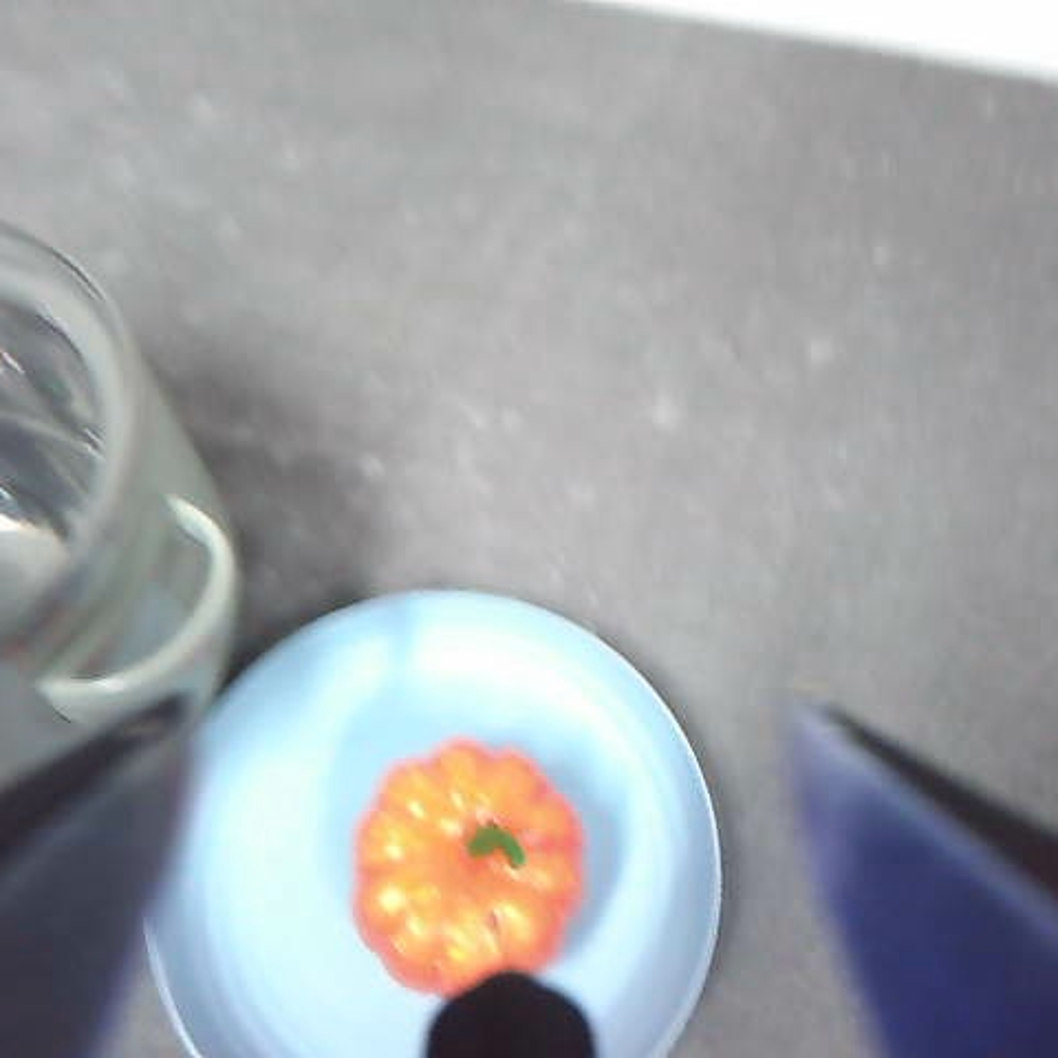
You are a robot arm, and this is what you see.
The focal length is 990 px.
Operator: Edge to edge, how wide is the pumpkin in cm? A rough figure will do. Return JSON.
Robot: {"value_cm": 7}
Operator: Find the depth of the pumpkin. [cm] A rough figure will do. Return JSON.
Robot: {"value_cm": 31}
